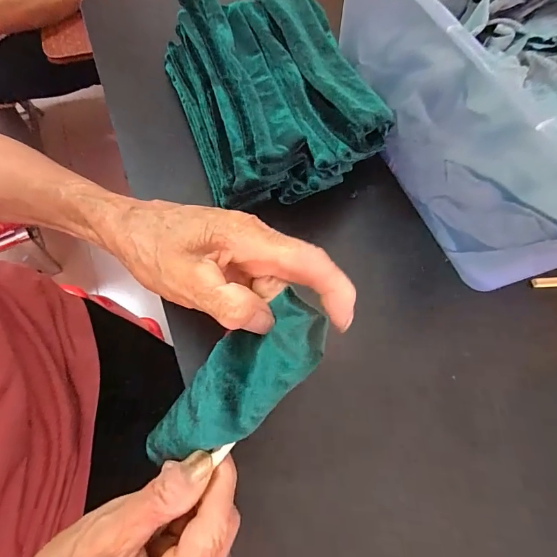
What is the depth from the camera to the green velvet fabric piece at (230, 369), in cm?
21.3
